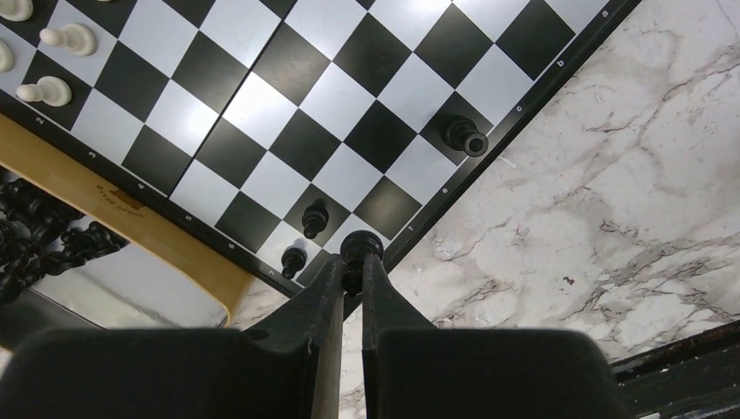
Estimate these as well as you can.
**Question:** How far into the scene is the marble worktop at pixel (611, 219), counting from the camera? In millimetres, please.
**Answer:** Roughly 261 millimetres

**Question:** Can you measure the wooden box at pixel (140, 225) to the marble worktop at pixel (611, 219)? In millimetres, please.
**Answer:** Roughly 304 millimetres

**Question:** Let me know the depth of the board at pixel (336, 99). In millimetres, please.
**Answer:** Roughly 214 millimetres

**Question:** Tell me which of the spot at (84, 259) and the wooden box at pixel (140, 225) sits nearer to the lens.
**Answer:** The wooden box at pixel (140, 225)

